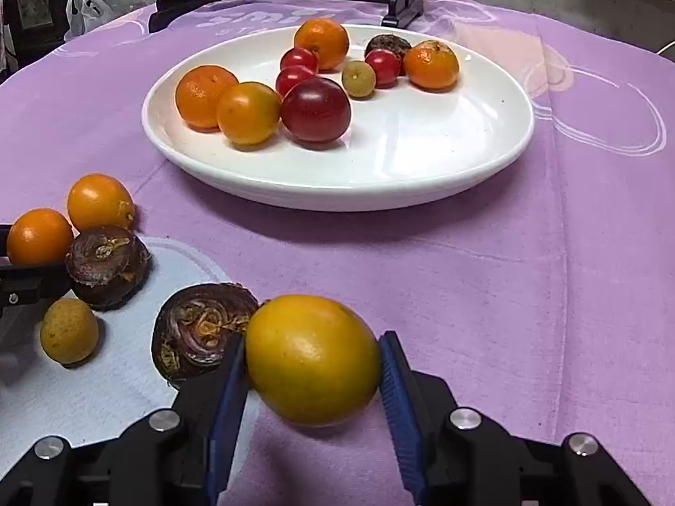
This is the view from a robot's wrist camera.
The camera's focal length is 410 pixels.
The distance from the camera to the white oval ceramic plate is 23.3 centimetres.
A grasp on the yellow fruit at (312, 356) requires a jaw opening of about 3.6 centimetres.
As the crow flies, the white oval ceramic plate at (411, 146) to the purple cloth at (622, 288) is 14.5 centimetres.
